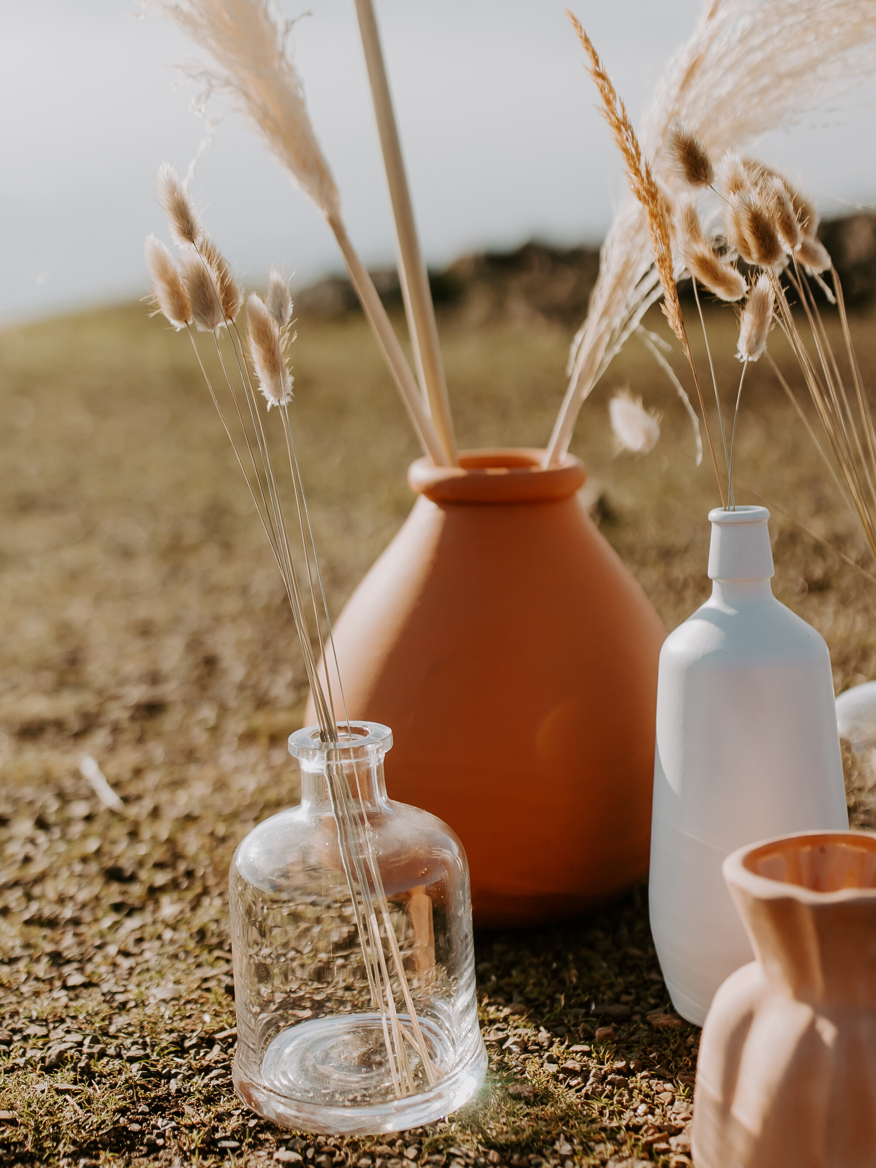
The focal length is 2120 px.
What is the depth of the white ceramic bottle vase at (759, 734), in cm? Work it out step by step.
Opposite edges: (720, 506), (697, 1024)
Physical size ~ 19.2 cm
Size in pixels = sqrt((720 - 697)**2 + (1024 - 506)**2) = 519 px
Distance from the camera = focal length * physical size / size in pixels = 2120 * 19.2 / 519 = 78.4 cm
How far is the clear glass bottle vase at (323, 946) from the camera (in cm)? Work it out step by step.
Opposite edges: (351, 721), (361, 1133)
Physical size ~ 15.2 cm
Size in pixels = sqrt((361 - 351)**2 + (1133 - 721)**2) = 412 px
Distance from the camera = focal length * physical size / size in pixels = 2120 * 15.2 / 412 = 78.2 cm
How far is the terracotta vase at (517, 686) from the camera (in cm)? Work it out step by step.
Opposite edges: (496, 447), (496, 925)
Physical size ~ 19.8 cm
Size in pixels = 925 - 447 = 478 px
Distance from the camera = focal length * physical size / size in pixels = 2120 * 19.8 / 478 = 87.8 cm
